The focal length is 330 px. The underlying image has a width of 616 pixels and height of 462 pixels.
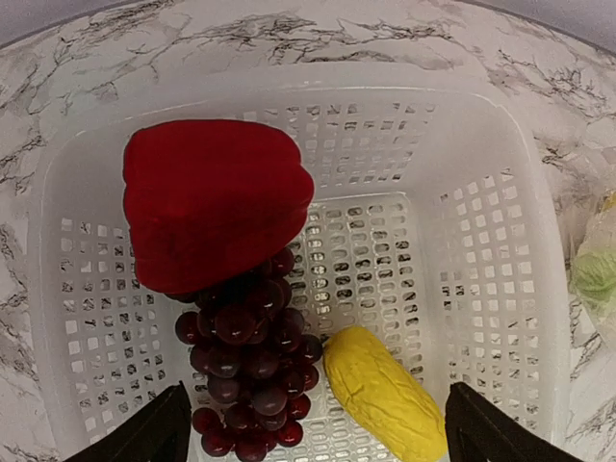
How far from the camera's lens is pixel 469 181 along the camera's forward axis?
18.2 centimetres

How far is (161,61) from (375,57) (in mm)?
196

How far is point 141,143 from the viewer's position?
0.393ft

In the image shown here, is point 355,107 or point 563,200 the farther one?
point 563,200

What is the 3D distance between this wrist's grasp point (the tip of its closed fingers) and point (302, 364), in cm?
10.1

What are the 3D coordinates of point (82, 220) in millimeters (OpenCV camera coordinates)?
(-126, -9, 145)

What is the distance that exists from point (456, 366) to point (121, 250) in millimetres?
239

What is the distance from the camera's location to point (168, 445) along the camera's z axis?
0.078 metres

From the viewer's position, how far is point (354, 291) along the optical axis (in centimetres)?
22.6

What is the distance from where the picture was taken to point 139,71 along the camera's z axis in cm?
24.2

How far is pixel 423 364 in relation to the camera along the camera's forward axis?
8.76 inches

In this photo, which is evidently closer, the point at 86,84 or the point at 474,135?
the point at 474,135

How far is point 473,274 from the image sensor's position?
189 millimetres

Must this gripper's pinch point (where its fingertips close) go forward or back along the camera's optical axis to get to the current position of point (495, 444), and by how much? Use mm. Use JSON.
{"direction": "back", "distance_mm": 33}

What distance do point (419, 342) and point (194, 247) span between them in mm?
177

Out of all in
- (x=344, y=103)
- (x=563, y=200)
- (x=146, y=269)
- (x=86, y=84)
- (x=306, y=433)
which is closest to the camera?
(x=146, y=269)

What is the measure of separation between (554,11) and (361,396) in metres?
0.523

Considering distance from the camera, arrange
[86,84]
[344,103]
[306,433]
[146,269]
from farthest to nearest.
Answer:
[86,84] → [306,433] → [344,103] → [146,269]

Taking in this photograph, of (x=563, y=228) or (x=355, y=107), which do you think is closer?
(x=355, y=107)

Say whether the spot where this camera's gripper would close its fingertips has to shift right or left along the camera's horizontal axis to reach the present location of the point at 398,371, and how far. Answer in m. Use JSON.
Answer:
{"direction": "right", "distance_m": 0.050}

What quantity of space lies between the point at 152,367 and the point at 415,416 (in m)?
0.170

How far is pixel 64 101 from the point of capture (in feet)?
0.764

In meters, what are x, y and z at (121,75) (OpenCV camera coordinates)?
(-0.179, -0.150, 0.240)

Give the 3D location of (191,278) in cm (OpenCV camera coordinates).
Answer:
(-5.3, 1.8, 13.3)

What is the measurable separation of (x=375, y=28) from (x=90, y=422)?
37.3cm

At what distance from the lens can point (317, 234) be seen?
0.754 feet

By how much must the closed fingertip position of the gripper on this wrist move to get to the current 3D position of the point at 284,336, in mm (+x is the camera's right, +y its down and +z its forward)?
(-18, 3, 84)
